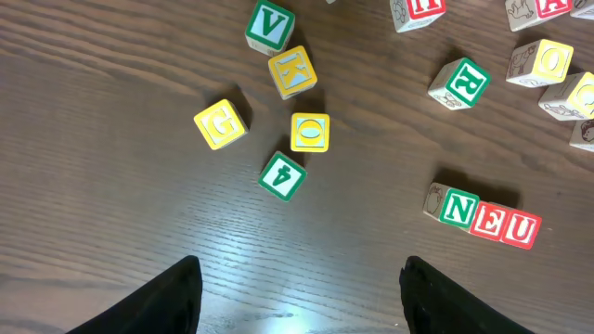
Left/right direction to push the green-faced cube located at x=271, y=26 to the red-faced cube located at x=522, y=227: right.
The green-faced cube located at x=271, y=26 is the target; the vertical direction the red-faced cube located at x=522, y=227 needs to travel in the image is up.
